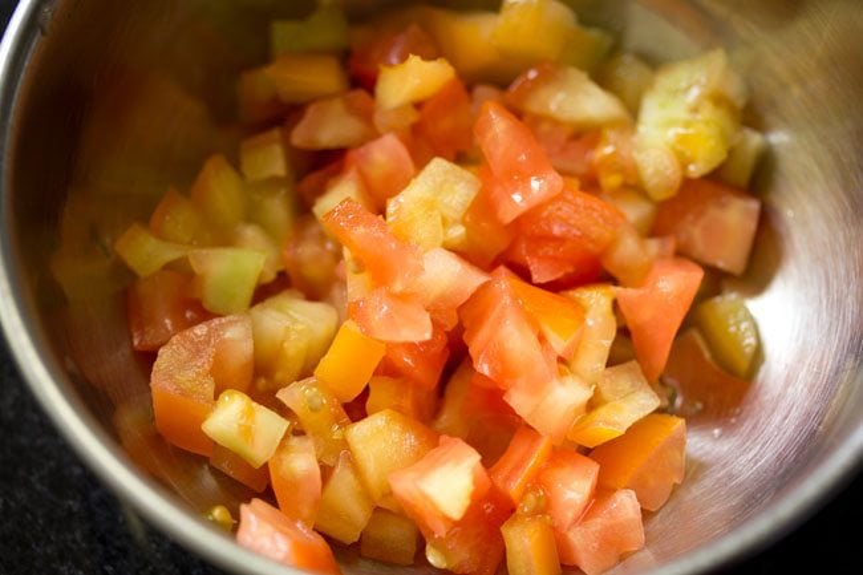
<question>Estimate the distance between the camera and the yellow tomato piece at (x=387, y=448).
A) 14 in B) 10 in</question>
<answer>B</answer>
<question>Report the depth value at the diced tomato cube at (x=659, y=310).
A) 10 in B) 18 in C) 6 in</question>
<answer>A</answer>
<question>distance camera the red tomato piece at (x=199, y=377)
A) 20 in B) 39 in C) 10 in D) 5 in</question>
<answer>C</answer>
